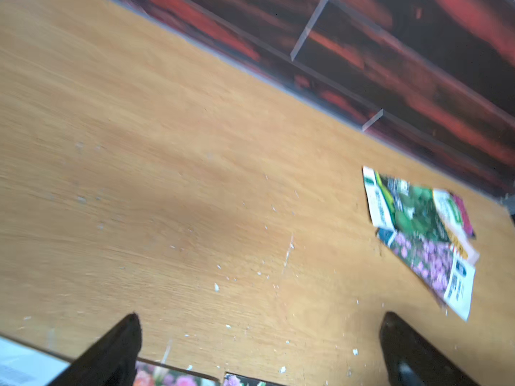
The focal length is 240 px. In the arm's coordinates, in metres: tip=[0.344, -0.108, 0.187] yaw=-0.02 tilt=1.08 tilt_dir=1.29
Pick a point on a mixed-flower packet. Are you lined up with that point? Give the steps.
Mixed-flower packet: pixel (161, 383)
Spot straight below the gripper: (176, 337)
Offset right in the image ≈ -0.007 m
Offset up in the image ≈ -0.033 m
Image right, in the arm's axes = (cos(yaw), sin(yaw)) = (cos(-0.02), sin(-0.02)) = (1.000, -0.020)
Image up, in the arm's axes = (-sin(yaw), cos(yaw)) = (0.020, 1.000)
Move = offset right * image right + offset up * image up = -0.007 * (1.000, -0.020) + (-0.033) * (0.020, 1.000) = (-0.008, -0.033) m
New position = tip + move = (0.344, -0.108) + (-0.008, -0.033) = (0.336, -0.141) m
Distance to move = sqrt((-0.008)^2 + (-0.033)^2) = 0.034 m
Lined up (within 0.02 m)? 0.034 >= 0.02, so no
